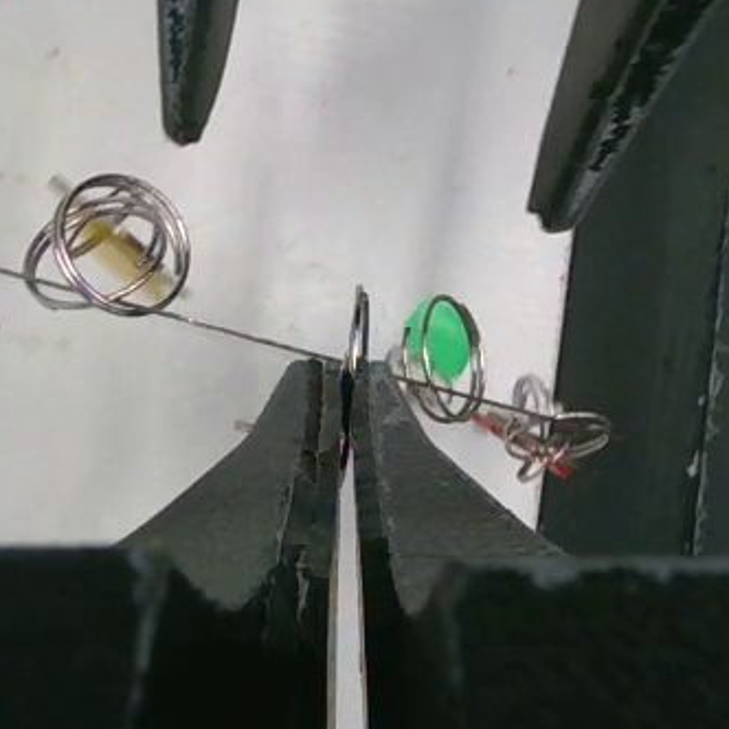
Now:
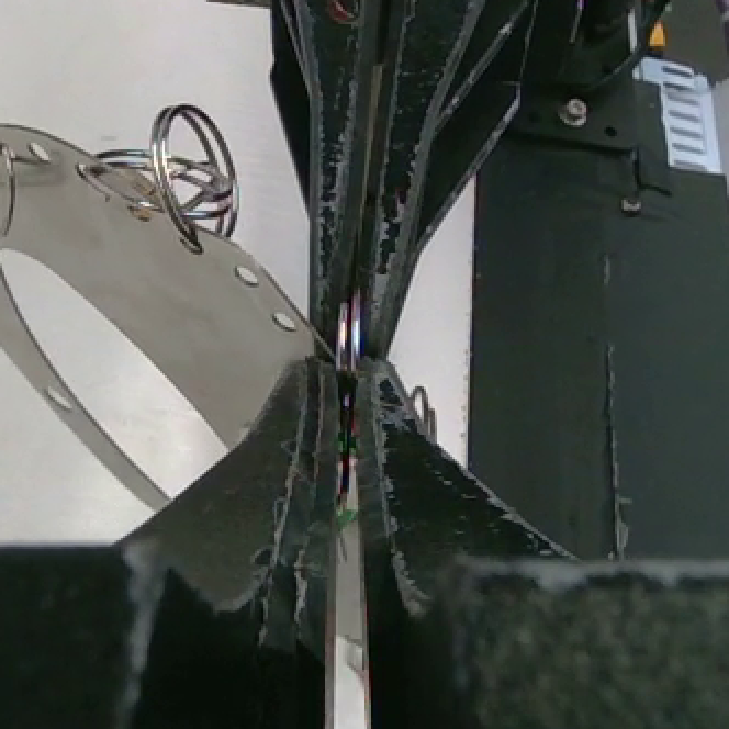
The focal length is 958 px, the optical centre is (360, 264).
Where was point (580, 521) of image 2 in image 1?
[675, 364]
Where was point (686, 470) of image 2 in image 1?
out of view
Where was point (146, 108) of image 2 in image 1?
out of view
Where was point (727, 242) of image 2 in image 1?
out of view
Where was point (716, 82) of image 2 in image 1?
out of view
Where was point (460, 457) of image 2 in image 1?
[557, 300]
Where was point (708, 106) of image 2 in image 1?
out of view
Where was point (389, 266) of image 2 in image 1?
moved
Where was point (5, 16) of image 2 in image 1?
out of view
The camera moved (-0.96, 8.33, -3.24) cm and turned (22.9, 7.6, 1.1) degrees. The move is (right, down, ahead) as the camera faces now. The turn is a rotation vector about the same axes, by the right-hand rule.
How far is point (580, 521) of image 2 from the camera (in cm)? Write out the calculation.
In image 1: (675, 364)
Lens distortion: small
Corrected for the turn = (675, 364) rotated by (-22.9, -7.6, -1.1) degrees = (575, 774)
Disparity in y = 774 - 521 = 253 px
Pixels from centre = 774 - 264 = 510 px
Depth = (focal length * move down - pixels from centre * move ahead) / disparity = (958 * 8.33 - 510 * (-3.24)) / 253 = (7980.14 - (-1652.4)) / 253 = 9632.54 / 253 = 38.1 cm
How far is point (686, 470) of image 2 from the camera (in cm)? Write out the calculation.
In image 1: out of view, so can't triangulate
Depth: about 39.6 cm
